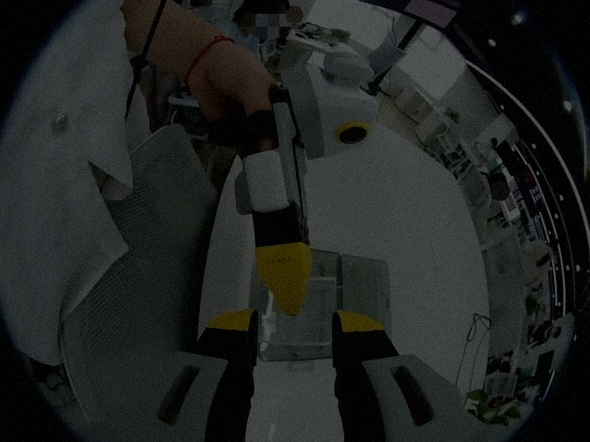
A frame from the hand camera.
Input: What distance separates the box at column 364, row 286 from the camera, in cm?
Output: Its depth is about 31.2cm.
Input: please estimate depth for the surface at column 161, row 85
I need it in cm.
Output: Estimated at 54.5cm.
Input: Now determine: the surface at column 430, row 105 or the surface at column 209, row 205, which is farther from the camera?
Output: Probably the surface at column 430, row 105.
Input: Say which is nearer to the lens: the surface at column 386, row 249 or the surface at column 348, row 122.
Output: The surface at column 348, row 122 is the nearer one.
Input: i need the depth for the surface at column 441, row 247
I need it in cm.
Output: Maybe 50.3cm.
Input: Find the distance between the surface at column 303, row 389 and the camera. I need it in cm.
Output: Its depth is about 22.3cm.
